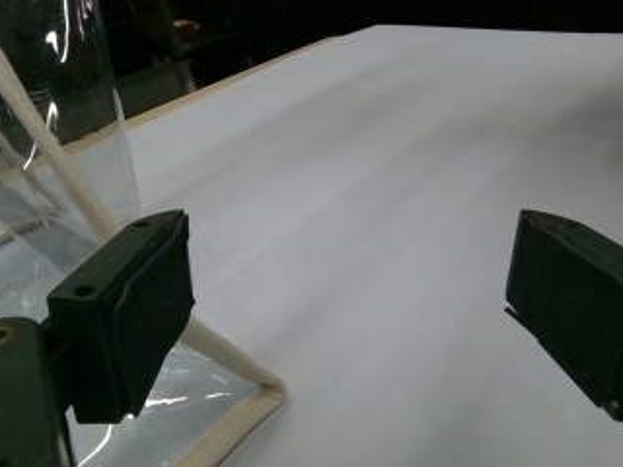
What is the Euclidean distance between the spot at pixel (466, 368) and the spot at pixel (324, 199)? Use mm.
I get 147 millimeters.
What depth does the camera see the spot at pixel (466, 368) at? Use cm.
The depth is 16.5 centimeters.
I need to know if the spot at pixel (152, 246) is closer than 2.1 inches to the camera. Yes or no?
no
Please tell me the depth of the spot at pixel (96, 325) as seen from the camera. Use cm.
It's roughly 6.7 centimeters from the lens.
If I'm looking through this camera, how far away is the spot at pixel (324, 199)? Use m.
It's about 0.279 meters away.
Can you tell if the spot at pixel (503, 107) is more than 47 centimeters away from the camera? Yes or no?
no
